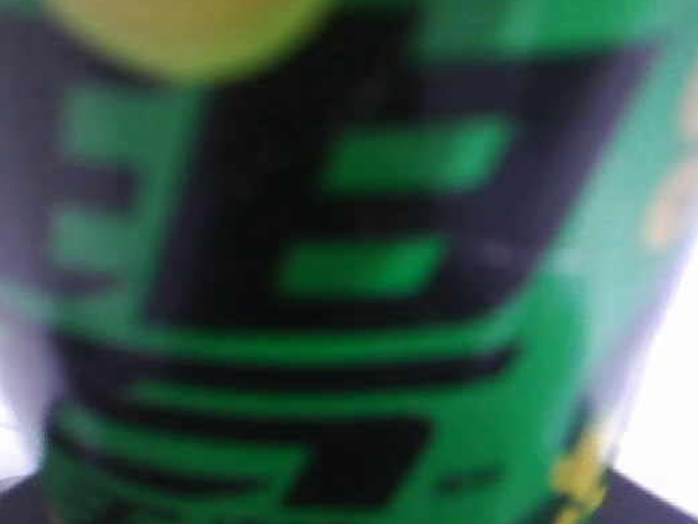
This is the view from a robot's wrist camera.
Operator: Say the depth of point (450, 407). (Unit: cm)
Robot: 5.7 cm.
Operator: Could you check if point (522, 521) is closer to the camera than 4 cm?
Robot: No.
Operator: How far from the camera would you say point (617, 505) is? (Unit: cm)
Robot: 7.2 cm.
Operator: How far would I have to move to get from point (617, 505) to point (425, 353) in a straight line? (Unit: cm)
Robot: 3.4 cm.
Operator: depth of point (425, 353)
(Unit: cm)
Robot: 5.4 cm.
Operator: What's the z-distance of point (508, 442) from the camera? (Unit: cm)
Robot: 6.1 cm.
Operator: From point (488, 516), how far is point (522, 521)? (Unit: cm)
Robot: 0.5 cm.
Operator: Is point (488, 516) less than 4 cm out from the lens?
Robot: No.
